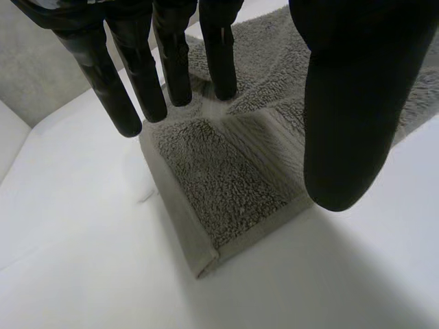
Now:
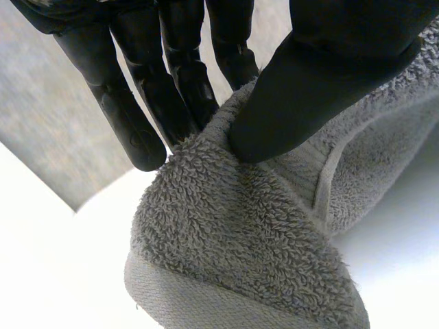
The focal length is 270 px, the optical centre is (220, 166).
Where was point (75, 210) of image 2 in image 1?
[31, 127]
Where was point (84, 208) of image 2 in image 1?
[40, 124]
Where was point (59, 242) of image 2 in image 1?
[10, 151]
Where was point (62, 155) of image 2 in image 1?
[11, 63]
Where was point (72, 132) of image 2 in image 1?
[19, 36]
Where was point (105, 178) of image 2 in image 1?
[64, 94]
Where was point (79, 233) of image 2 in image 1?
[32, 144]
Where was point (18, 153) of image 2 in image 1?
out of view
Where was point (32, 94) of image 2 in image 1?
out of view
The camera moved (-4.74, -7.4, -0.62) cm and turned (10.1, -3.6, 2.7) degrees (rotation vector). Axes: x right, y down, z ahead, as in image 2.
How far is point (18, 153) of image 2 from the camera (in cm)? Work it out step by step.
In image 1: out of view, so can't triangulate
Estimated depth ≈ 64.2 cm
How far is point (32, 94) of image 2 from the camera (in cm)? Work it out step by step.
In image 1: out of view, so can't triangulate
Estimated depth ≈ 61.2 cm
